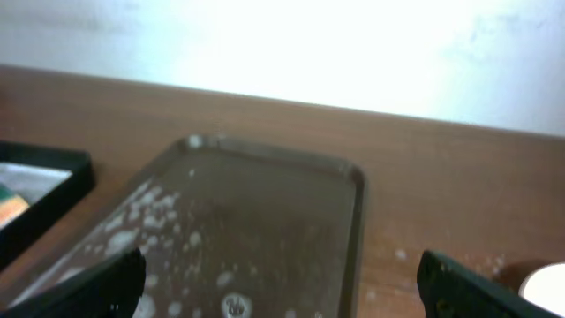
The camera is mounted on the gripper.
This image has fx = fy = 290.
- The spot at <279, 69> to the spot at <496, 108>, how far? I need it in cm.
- 42.6 cm
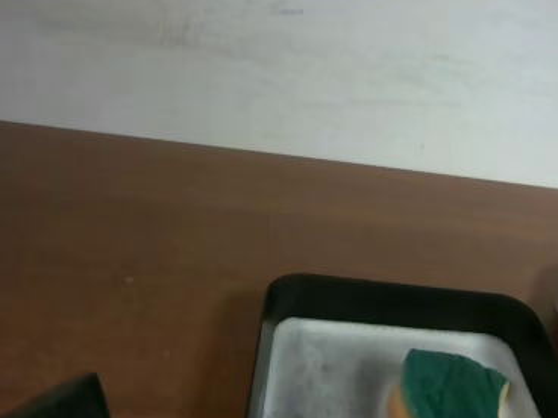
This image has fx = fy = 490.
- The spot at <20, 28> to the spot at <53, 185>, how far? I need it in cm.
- 19.5 cm
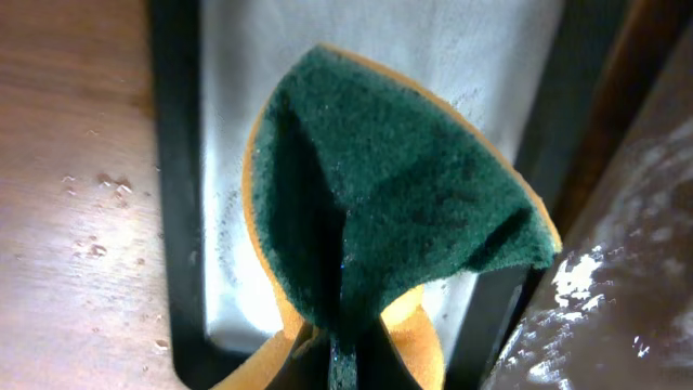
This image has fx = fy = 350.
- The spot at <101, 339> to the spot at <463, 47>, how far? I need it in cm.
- 32.1 cm
